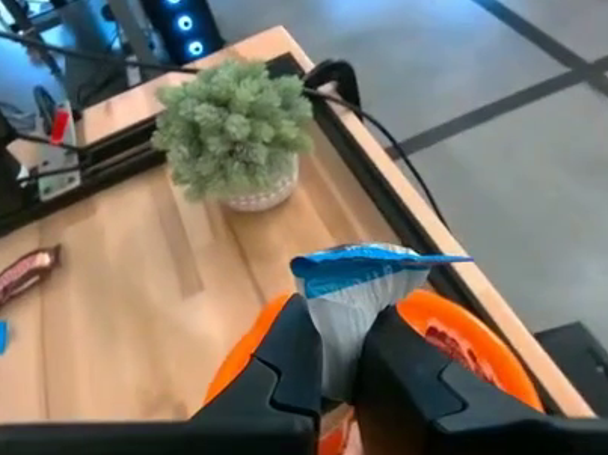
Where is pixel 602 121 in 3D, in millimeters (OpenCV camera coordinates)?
(957, -340, 1575)

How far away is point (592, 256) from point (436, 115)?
728 mm

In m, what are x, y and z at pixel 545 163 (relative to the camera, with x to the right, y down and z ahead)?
(0.745, -0.198, 1.519)

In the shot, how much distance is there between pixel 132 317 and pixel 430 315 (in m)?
0.310

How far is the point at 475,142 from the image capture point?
1637 mm

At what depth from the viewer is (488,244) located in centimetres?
138.9

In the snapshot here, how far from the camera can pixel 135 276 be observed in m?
0.498

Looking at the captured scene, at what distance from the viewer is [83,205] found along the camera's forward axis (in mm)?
584

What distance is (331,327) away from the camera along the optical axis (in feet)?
0.294

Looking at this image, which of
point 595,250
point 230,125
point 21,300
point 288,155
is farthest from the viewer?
point 595,250

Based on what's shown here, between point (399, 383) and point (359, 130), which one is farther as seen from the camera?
point (359, 130)

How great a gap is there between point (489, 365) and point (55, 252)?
17.92 inches

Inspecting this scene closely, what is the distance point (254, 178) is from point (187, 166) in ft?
0.195

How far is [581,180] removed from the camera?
1.453 m

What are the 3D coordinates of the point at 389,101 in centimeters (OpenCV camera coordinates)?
(32.3, -47.3, 186.1)

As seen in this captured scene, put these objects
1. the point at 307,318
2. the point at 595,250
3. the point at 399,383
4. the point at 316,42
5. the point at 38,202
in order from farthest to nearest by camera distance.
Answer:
the point at 316,42 > the point at 595,250 > the point at 38,202 > the point at 307,318 > the point at 399,383

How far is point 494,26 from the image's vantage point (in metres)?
2.008

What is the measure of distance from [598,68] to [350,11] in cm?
111.0

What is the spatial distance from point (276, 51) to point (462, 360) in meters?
0.541

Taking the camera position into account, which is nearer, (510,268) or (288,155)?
(288,155)

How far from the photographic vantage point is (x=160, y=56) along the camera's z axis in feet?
6.784

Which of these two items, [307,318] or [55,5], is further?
[55,5]

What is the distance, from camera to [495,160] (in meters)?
1.571
